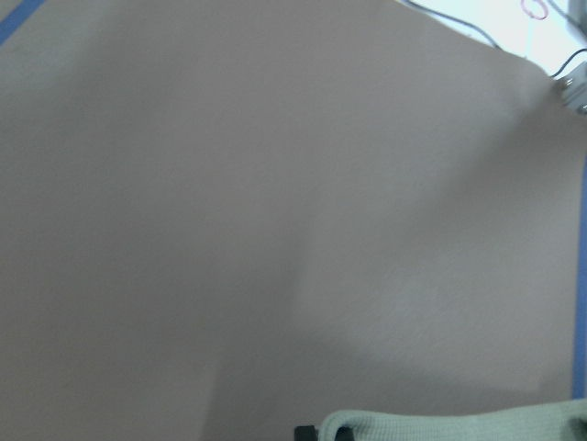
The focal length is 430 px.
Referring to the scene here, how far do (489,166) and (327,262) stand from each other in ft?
0.485

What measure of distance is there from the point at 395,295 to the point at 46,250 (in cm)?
18.4

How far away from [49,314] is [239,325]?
0.088m

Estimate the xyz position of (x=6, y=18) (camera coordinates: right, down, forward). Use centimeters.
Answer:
(-16.9, -12.0, 24.9)

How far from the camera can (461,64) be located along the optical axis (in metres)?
0.337

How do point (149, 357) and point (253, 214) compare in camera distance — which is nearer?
point (149, 357)

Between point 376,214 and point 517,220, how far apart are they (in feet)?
0.347

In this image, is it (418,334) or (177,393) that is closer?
(177,393)

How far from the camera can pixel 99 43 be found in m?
0.259

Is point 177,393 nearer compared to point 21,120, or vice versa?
point 177,393

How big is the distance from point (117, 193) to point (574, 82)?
34.8 cm

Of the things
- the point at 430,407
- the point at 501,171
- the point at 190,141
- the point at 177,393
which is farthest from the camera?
the point at 501,171

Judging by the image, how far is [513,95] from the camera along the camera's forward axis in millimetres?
339

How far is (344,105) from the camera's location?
11.41 inches

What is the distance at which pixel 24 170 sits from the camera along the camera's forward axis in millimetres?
218

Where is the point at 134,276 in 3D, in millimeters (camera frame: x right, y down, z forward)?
(-79, 26, 213)

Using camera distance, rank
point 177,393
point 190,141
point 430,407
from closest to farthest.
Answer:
point 177,393 → point 430,407 → point 190,141

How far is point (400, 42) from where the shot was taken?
328mm

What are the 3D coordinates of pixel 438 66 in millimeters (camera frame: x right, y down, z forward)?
(112, -120, 329)

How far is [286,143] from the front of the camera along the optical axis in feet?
0.873

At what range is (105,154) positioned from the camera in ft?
0.764

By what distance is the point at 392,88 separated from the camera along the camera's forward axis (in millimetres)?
307

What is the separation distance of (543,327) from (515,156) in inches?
4.94
